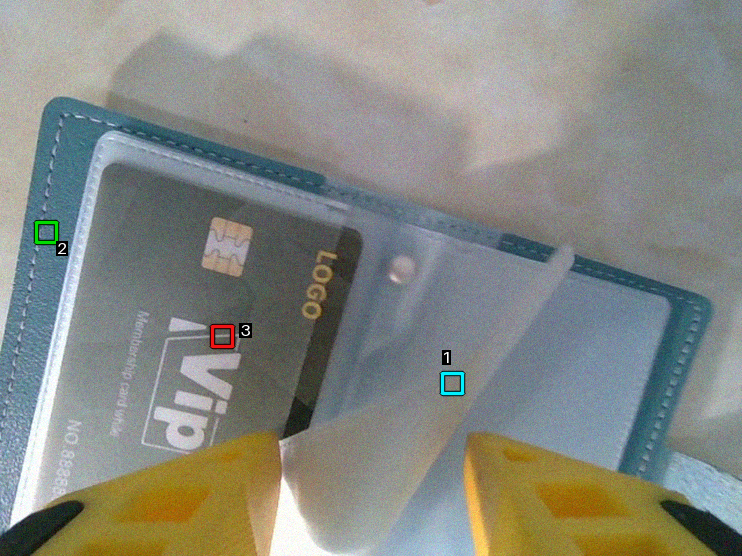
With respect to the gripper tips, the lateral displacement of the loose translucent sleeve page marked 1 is 1.8 centimeters to the right.
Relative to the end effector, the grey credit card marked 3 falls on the left.
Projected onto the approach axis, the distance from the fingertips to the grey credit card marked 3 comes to 1.6 centimeters.
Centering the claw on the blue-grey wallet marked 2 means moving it 7.0 centimeters to the left and 4.0 centimeters up.
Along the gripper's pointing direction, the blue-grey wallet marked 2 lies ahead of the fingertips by 2.3 centimeters.
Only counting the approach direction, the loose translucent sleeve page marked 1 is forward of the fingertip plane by 1.7 centimeters.
